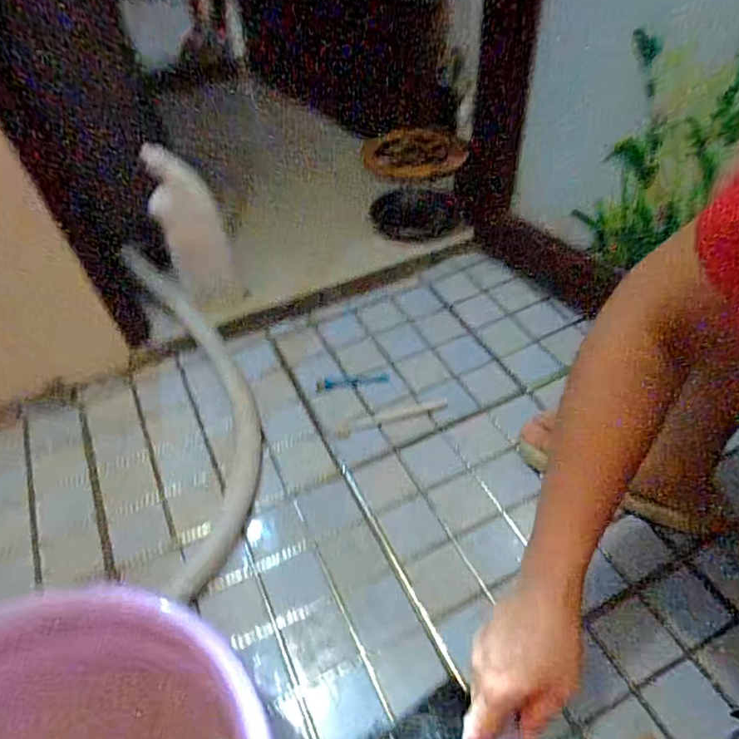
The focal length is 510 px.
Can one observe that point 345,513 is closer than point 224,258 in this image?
Yes

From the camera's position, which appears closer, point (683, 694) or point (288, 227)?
point (683, 694)

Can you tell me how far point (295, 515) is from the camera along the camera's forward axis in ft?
2.035

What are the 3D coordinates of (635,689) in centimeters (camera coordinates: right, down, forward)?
(26.9, 32.4, 47.4)

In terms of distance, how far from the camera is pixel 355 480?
0.649 meters

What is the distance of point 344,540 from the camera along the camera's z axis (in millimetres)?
601

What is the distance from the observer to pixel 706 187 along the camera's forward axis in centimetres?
60.0

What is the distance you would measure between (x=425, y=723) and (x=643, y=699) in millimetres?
221

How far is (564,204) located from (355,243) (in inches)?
13.60

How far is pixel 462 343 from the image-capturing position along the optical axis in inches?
32.05

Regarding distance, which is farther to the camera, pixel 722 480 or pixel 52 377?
pixel 52 377

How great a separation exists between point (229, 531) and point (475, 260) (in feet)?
2.048

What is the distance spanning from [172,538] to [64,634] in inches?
6.65

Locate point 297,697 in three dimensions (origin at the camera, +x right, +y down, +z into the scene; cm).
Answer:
(-7.1, 32.4, 47.4)

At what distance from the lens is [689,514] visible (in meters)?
0.554

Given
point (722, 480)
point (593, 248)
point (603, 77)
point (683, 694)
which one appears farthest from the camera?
point (593, 248)

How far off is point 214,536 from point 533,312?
1.953 ft

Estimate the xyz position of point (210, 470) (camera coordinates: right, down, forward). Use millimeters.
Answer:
(-212, 139, 679)

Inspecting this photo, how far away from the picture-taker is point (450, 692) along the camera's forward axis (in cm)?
46.8

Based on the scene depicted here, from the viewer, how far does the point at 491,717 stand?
32.0 centimetres

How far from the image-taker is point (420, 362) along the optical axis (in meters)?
0.792

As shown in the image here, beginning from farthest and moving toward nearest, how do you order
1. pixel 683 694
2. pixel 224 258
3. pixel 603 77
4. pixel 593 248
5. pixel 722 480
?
pixel 224 258 → pixel 593 248 → pixel 603 77 → pixel 722 480 → pixel 683 694

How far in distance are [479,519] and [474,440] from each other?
11.5 centimetres
